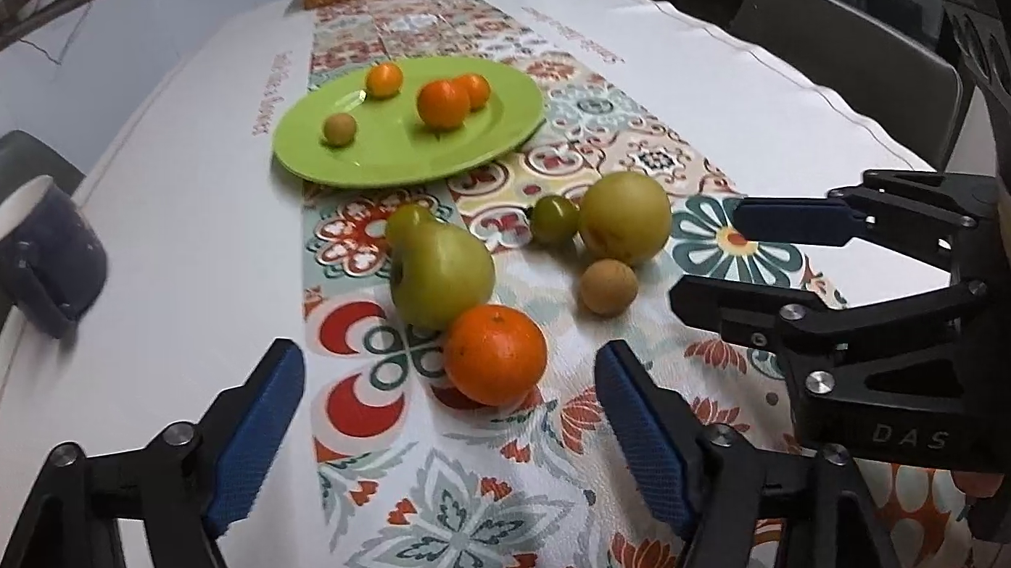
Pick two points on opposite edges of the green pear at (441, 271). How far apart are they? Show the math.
True size: about 4.6 cm
Edges: (394, 304), (482, 243)
Apparent size = sqrt((482 - 394)^2 + (304 - 243)^2) = 107 px
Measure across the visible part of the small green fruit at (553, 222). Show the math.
True size: about 2.7 cm
Edges: (553, 247), (555, 195)
Apparent size = sqrt((555 - 553)^2 + (247 - 195)^2) = 52 px
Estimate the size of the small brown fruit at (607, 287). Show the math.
True size: about 2.7 cm
Edges: (596, 316), (618, 261)
Apparent size = sqrt((618 - 596)^2 + (316 - 261)^2) = 59 px
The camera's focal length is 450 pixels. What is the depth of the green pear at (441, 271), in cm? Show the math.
Depth = focal length * true size / apparent size = 450 * 4.6 / 107 = 19.3 cm
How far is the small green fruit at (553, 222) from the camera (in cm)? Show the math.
Depth = focal length * true size / apparent size = 450 * 2.7 / 52 = 23.4 cm
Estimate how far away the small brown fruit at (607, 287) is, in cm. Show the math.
Depth = focal length * true size / apparent size = 450 * 2.7 / 59 = 20.6 cm
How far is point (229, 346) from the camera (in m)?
0.21
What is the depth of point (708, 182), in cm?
26.7
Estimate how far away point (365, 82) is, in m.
0.38
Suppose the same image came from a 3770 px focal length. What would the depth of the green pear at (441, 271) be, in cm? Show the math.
Depth = focal length * true size / apparent size = 3770 * 4.6 / 107 = 162.1 cm
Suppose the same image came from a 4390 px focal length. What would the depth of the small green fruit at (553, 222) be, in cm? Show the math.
Depth = focal length * true size / apparent size = 4390 * 2.7 / 52 = 227.9 cm
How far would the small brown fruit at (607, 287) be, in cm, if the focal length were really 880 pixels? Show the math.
Depth = focal length * true size / apparent size = 880 * 2.7 / 59 = 40.3 cm
